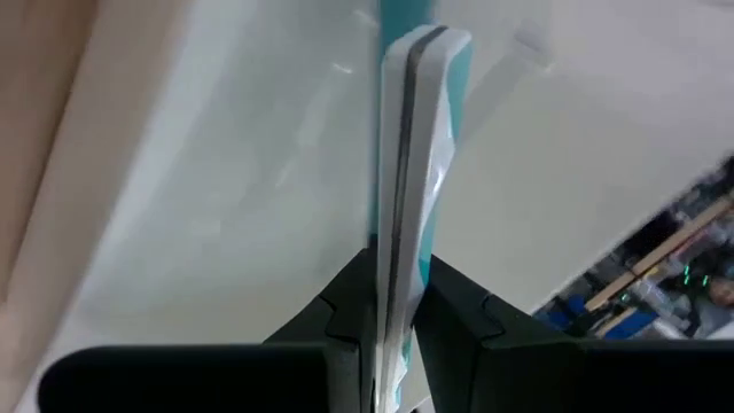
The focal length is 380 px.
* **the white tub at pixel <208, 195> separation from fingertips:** 67 mm
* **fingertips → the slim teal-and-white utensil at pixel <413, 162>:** 53 mm
